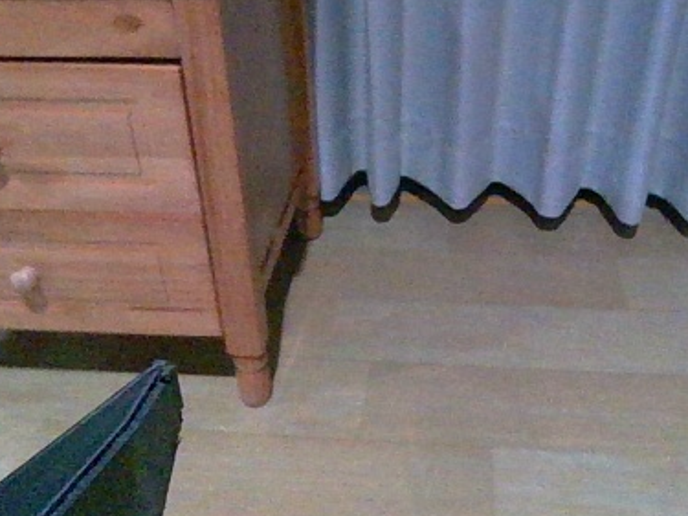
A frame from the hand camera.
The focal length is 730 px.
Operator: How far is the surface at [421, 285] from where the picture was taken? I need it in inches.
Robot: 42in
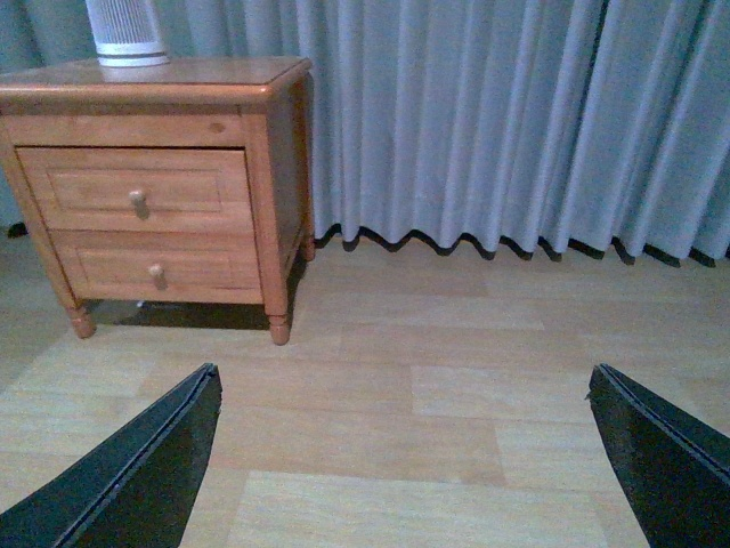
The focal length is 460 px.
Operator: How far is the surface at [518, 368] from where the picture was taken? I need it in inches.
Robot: 35in
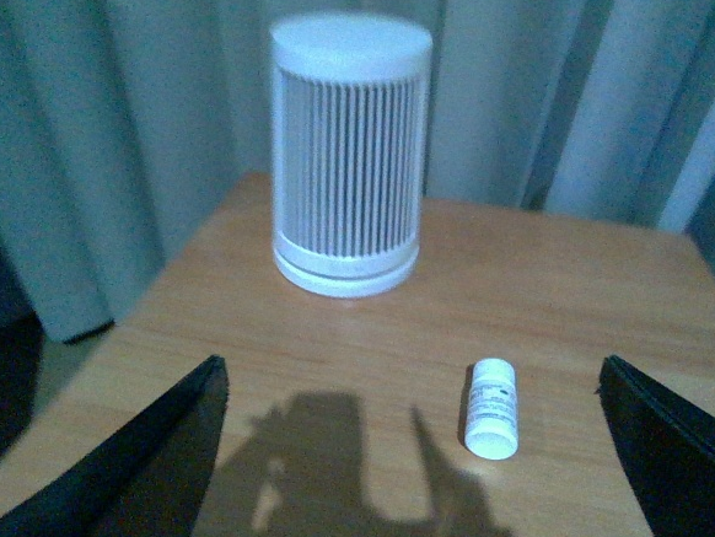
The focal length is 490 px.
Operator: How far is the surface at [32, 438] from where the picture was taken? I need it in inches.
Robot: 11in
